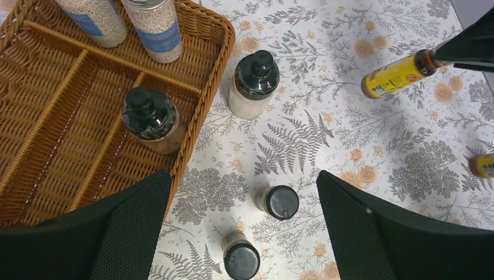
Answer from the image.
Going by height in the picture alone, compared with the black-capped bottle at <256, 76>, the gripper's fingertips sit lower.
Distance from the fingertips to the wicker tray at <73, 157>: 13.2 inches.
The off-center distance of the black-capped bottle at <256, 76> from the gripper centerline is 0.5 inches right.
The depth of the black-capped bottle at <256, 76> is 12.1 inches.
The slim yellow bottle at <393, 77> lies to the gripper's right.
